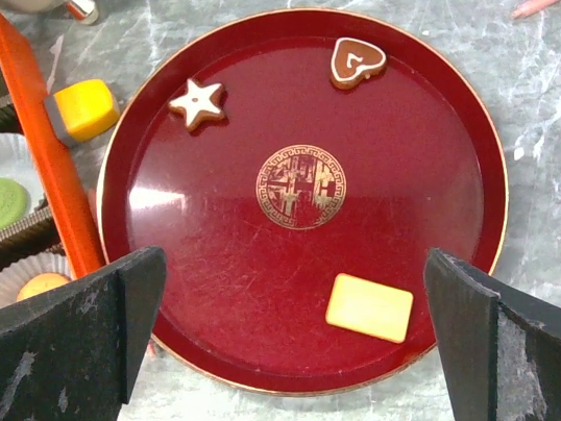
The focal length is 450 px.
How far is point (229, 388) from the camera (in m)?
0.316
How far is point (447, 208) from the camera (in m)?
0.342
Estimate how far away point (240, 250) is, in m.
0.342
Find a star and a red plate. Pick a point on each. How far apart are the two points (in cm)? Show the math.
Star: at (194, 105), depth ≈ 37.0 cm
Red plate: at (396, 137), depth ≈ 36.4 cm
Difference across the image ≈ 16.7 cm
Depth difference = 37.0 - 36.4 = 0.6 cm
Distance = √(difference across the image² + depth difference²) = √(16.7² + 0.6²) = 16.7 cm
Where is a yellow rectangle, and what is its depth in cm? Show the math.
Position in the image: (369, 307)
Opposite edges: (331, 297), (408, 319)
Apparent size = √((408 - 331)² + (319 - 297)²) = 80 px
True size ≈ 5.5 cm
Depth = focal length · true size / apparent size = 450 · 5.5 / 80 = 30.9 cm
